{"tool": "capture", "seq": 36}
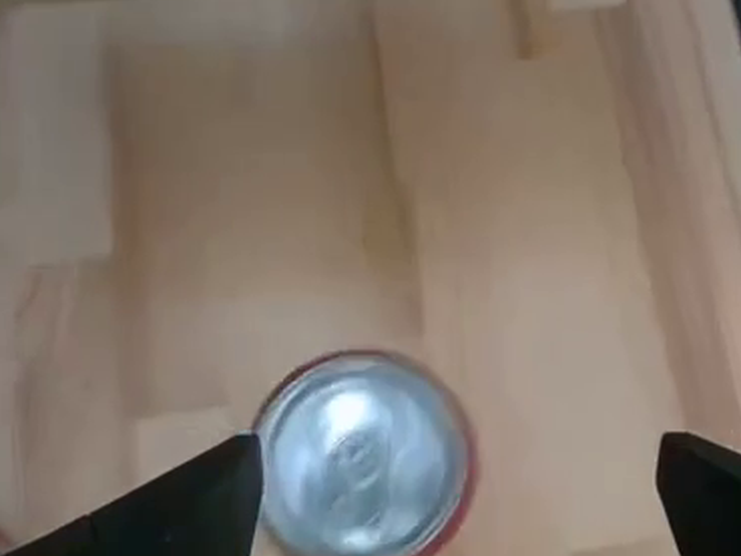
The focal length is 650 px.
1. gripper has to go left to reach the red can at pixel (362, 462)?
yes
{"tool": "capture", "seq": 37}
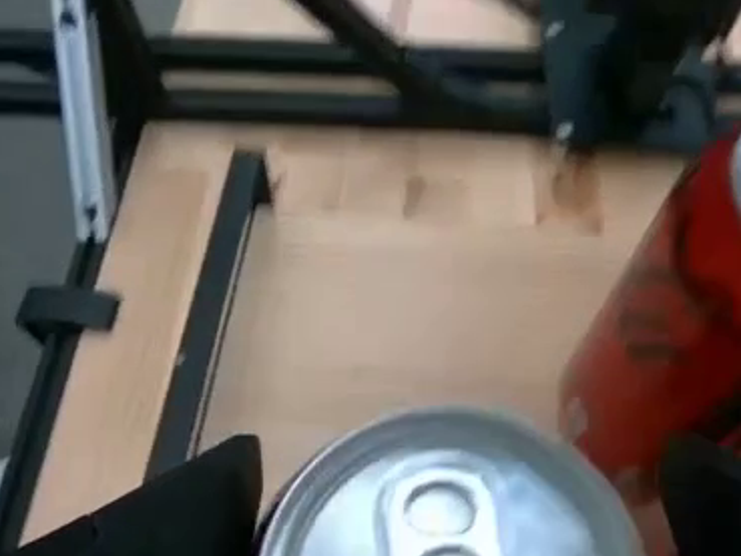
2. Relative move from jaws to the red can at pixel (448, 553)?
0.4 cm to the left; 0.6 cm down; 1.7 cm back
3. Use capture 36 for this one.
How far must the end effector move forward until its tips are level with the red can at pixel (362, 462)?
15.3 cm
